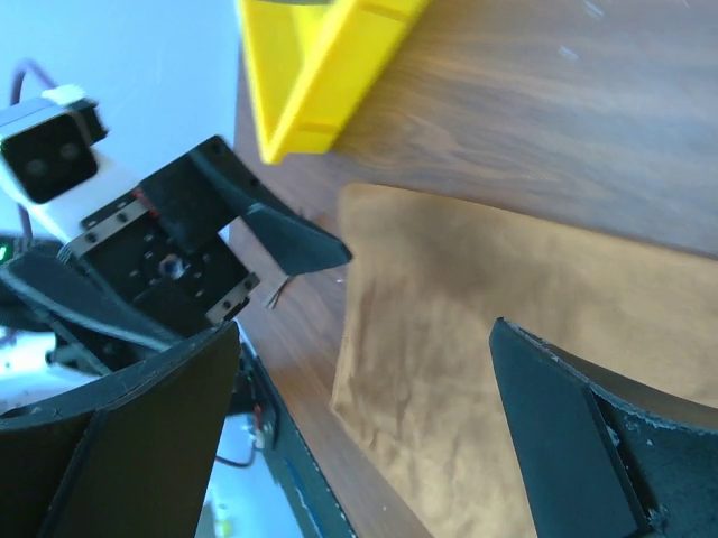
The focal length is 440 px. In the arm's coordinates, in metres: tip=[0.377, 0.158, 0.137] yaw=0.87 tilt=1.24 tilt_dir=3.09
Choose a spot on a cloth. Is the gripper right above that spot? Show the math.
Cloth: at (442, 266)
Spot straight below the gripper: (586, 310)
Offset right in the picture ≈ -0.106 m
Offset up in the picture ≈ 0.022 m
Picture right, in the arm's axes = (cos(yaw), sin(yaw)) = (cos(0.87), sin(0.87)) = (0.645, 0.764)
Picture up, in the arm's axes = (-sin(yaw), cos(yaw)) = (-0.764, 0.645)
Move = offset right × picture right + offset up × picture up = -0.106 × (0.645, 0.764) + 0.022 × (-0.764, 0.645) = (-0.085, -0.067) m
New position = tip + move = (0.377, 0.158) + (-0.085, -0.067) = (0.292, 0.091) m
Distance to move = √((-0.085)² + (-0.067)²) = 0.108 m
Lined up (within 0.02 m)? 0.108 ≥ 0.02, so no
